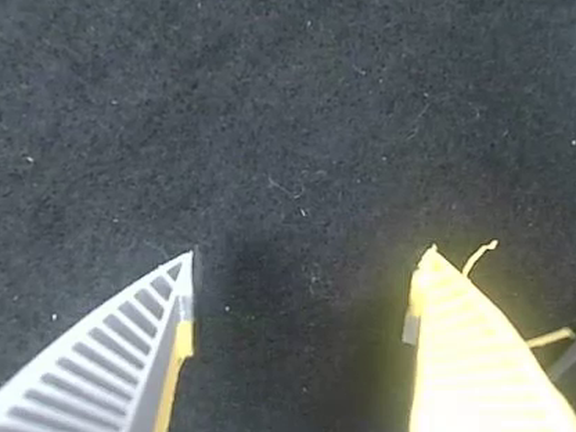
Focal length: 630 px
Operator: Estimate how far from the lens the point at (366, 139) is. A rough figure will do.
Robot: 14 cm from the camera.
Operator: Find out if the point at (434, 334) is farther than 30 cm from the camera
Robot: No.
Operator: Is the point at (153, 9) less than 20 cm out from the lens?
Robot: Yes.
